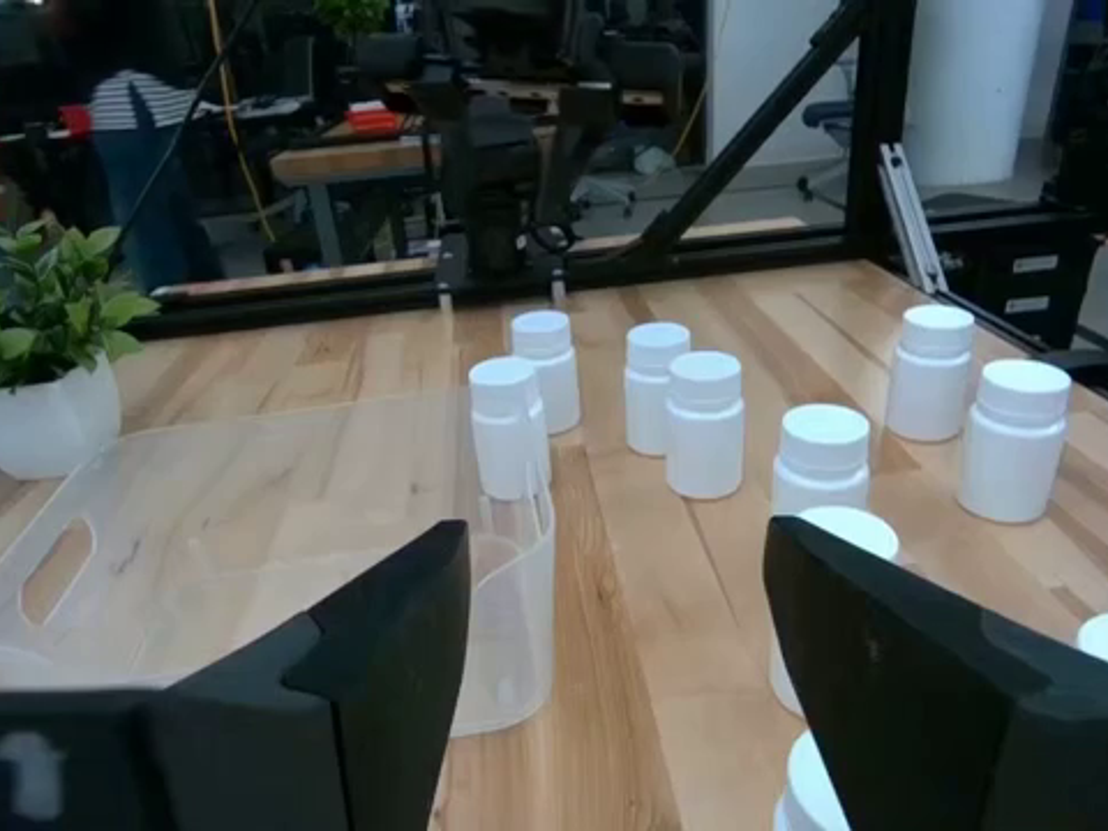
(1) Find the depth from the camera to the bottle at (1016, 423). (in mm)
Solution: About 333 mm.
